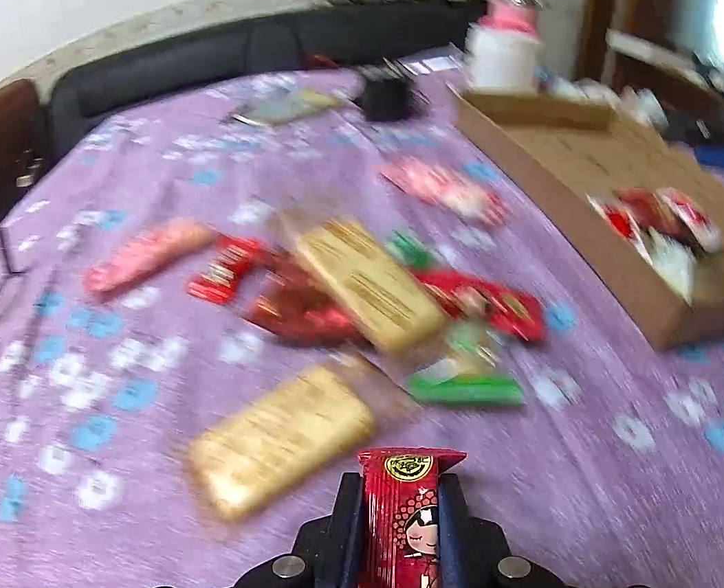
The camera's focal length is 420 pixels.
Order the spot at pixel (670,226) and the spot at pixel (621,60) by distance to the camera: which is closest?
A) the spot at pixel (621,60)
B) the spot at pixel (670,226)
B)
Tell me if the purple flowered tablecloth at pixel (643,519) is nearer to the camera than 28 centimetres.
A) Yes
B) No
A)
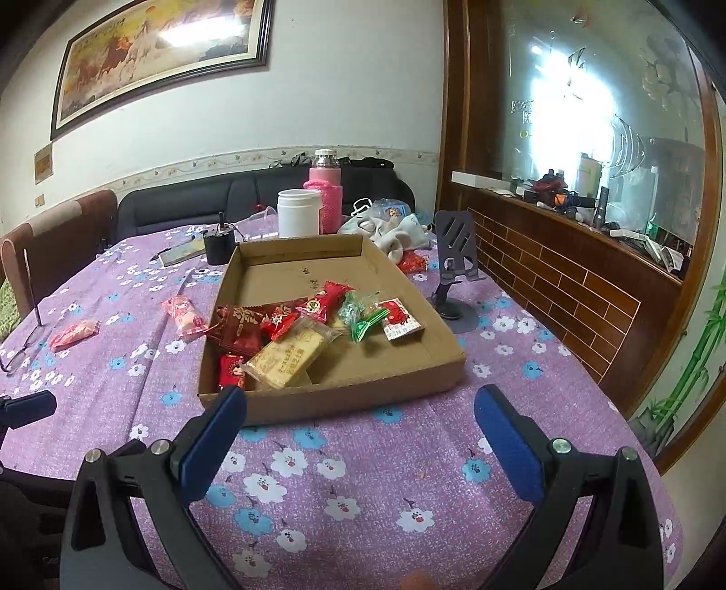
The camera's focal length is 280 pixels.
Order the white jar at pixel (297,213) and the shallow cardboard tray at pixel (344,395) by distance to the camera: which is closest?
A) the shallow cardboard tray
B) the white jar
A)
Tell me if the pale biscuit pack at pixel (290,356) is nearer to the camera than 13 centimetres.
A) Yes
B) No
B)
